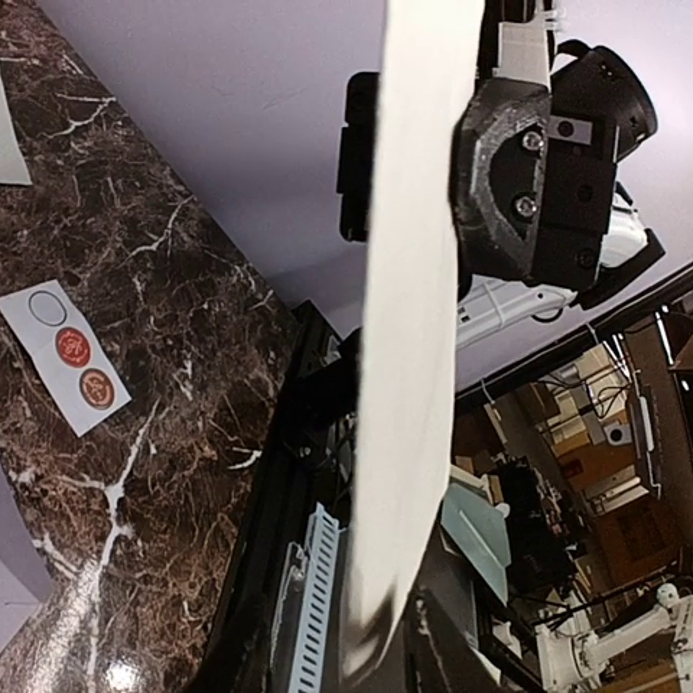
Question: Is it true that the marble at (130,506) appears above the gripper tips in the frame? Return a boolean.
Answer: True

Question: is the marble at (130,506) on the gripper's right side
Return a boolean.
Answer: False

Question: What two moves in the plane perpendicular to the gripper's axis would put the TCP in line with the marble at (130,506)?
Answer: Left by 5.6 in, then down by 5.6 in

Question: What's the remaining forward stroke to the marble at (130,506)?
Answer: ~7.1 in

